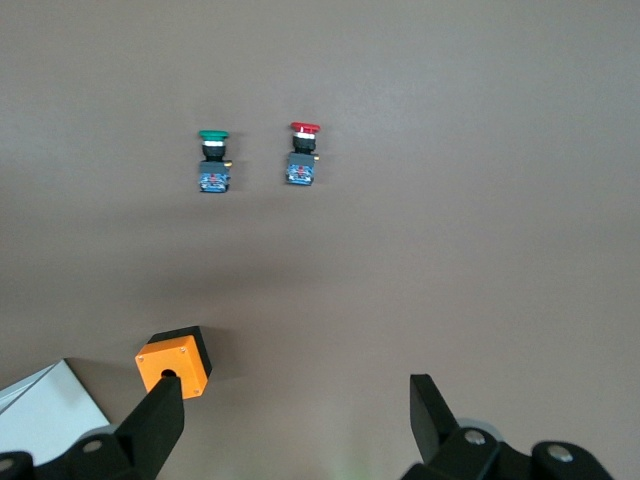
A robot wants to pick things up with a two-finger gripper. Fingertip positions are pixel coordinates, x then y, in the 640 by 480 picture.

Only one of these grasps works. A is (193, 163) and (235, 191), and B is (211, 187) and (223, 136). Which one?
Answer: A

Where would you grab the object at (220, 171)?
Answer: [[195, 160], [240, 162]]

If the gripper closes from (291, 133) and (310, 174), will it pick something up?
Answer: No

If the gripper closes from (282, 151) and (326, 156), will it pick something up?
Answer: Yes

